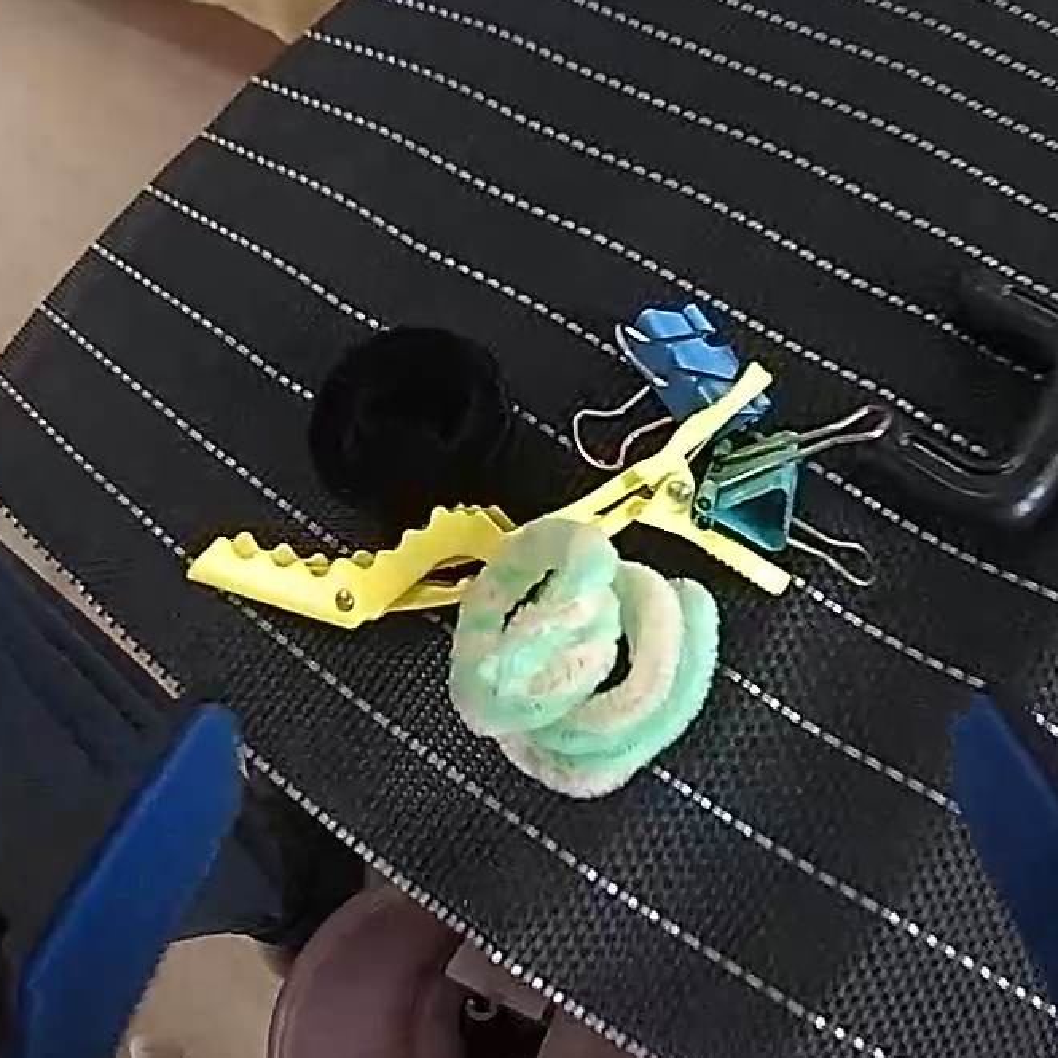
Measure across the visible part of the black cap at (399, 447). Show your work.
True span ≈ 3.6 cm
Opposite edges: (322, 486), (507, 394)
Span in pixels = √((507 - 322)² + (486 - 394)²) = 207 px
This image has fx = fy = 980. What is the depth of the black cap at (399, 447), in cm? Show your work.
Distance from the camera = focal length × true span / span in pixels = 980 × 3.6 / 207 = 17.0 cm
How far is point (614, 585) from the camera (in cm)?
14.6
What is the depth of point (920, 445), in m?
0.16
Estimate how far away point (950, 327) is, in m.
0.18
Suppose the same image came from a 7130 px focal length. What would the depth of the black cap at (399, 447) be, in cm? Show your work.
Distance from the camera = focal length × true span / span in pixels = 7130 × 3.6 / 207 = 124.0 cm
